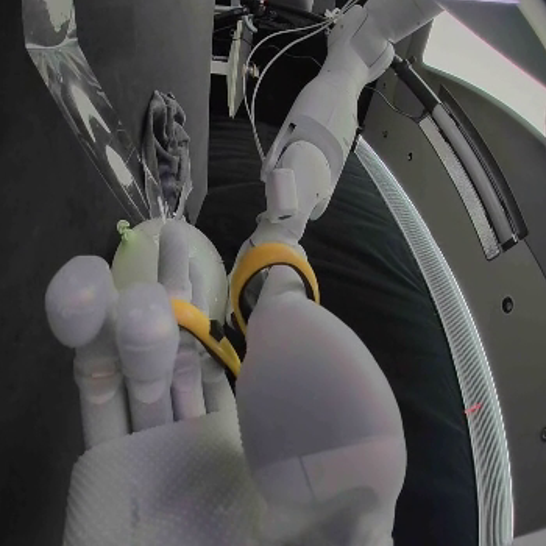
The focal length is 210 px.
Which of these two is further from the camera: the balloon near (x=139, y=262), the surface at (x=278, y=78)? The surface at (x=278, y=78) is farther.
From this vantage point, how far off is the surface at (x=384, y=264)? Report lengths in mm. Around 1425 mm.
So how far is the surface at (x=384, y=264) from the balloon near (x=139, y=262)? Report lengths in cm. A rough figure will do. ~155 cm
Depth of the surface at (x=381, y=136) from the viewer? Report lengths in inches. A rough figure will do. Maybe 85 in.
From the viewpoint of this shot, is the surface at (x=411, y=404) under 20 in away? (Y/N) N
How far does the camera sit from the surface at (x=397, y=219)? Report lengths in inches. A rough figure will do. I'd estimate 73 in.
